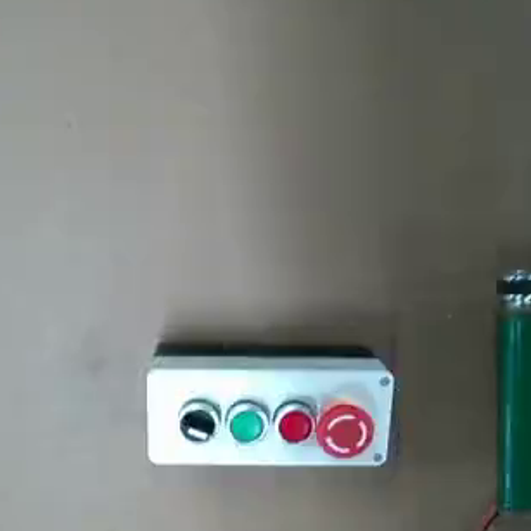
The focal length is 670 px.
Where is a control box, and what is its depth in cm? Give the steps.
Location: (270, 409)
Edge pixels: (147, 403), (391, 408)
Span in pixels = sqrt((391 - 147)^2 + (408 - 403)^2) = 244 px
True span ≈ 17.0 cm
Depth = focal length * true span / span in pixels = 670 * 17.0 / 244 = 46.7 cm
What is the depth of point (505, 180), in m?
0.490
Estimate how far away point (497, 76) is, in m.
0.470
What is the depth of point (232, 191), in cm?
48.9
